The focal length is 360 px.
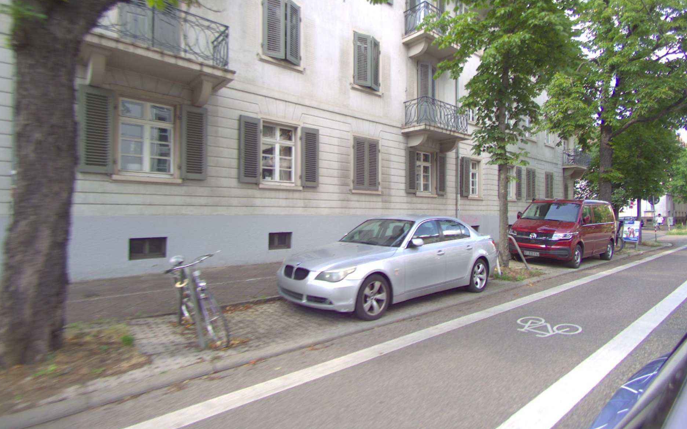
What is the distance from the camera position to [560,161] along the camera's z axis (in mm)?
22494

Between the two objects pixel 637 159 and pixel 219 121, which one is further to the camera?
pixel 637 159

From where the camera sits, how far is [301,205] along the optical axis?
1053 centimetres

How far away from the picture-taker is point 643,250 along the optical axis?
51.2ft

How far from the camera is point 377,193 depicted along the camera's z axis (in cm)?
1242

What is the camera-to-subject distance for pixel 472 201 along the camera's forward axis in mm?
16491

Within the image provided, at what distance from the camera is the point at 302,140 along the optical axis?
10.4 metres

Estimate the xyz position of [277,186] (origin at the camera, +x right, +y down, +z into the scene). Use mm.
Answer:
(-1808, -729, 9940)

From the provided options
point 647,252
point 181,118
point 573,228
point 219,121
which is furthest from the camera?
point 647,252

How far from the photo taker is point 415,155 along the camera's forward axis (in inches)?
540

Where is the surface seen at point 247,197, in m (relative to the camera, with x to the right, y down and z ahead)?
(-2.49, -0.43, 9.44)

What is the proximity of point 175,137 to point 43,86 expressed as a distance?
5.22 m

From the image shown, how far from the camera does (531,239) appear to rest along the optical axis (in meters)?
11.8

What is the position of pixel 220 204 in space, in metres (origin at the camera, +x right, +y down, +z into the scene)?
(-3.04, -0.23, 8.99)

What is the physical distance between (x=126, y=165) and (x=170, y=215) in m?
1.36

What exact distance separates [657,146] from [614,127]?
5156 millimetres

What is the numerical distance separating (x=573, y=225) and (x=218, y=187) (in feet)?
31.9

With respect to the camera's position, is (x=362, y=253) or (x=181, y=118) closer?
(x=362, y=253)

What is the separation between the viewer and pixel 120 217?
7568 millimetres

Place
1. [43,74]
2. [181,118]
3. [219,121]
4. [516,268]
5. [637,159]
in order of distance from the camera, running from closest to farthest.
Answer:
[43,74], [181,118], [219,121], [516,268], [637,159]

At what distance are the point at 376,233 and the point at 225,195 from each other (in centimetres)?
457

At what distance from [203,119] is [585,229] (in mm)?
10941

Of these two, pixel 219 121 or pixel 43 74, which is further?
pixel 219 121
